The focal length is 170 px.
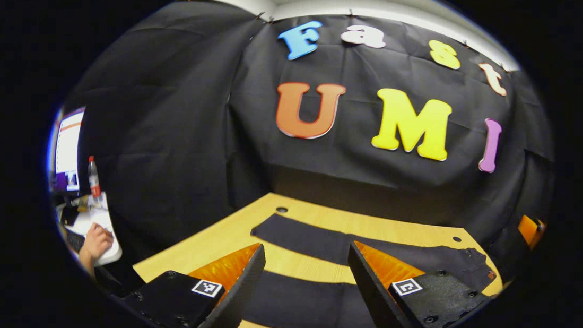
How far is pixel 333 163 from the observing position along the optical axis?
0.657 m

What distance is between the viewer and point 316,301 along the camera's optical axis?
0.209 m

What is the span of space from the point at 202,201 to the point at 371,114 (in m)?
0.886

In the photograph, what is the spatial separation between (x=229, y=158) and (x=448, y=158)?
3.331 ft

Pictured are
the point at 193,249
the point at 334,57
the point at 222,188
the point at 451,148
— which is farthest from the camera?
the point at 222,188

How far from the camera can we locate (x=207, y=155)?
30.06 inches

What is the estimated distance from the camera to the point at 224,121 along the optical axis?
814 millimetres

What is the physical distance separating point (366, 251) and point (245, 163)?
79.3cm

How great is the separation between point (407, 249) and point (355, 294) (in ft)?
0.900

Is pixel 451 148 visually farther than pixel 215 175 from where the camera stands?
No

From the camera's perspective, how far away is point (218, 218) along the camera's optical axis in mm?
811

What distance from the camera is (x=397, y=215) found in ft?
1.957

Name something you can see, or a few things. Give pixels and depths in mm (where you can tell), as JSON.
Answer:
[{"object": "jeans", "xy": [301, 302], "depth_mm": 206}, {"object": "black cloth wall", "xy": [173, 143], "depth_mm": 634}, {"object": "table", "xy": [199, 249], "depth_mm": 332}, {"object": "bottle", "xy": [93, 177]}, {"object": "desk", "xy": [113, 251]}, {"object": "lit screen", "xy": [68, 151]}]

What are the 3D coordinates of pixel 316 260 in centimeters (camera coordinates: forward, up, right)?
(34.6, -26.4, 5.6)

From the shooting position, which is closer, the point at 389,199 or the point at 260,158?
the point at 389,199

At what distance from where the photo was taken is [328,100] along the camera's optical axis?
0.659 metres

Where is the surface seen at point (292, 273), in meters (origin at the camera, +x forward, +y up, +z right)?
(0.294, -0.266, -0.006)

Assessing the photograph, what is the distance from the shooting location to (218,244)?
0.368 meters
